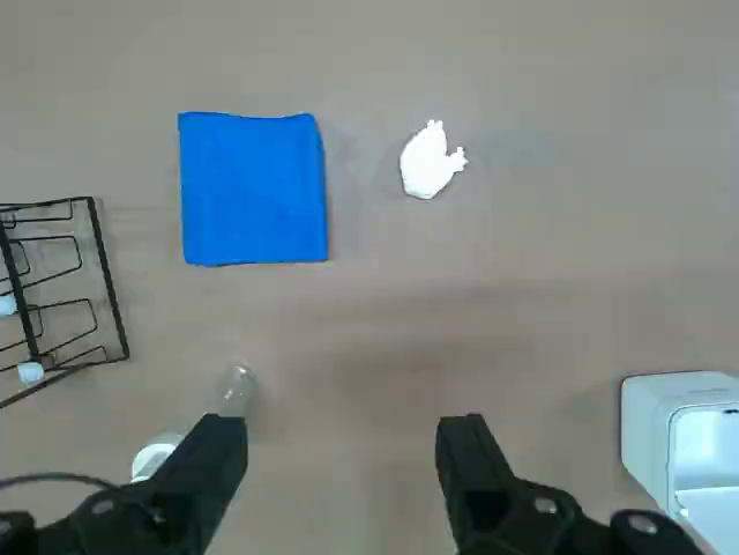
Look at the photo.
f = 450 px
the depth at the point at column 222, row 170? Maybe 56.1 centimetres.
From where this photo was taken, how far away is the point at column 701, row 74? The point at column 701, row 74 sits about 56.5 centimetres away.
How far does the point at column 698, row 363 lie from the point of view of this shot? Roughly 62.1 centimetres.
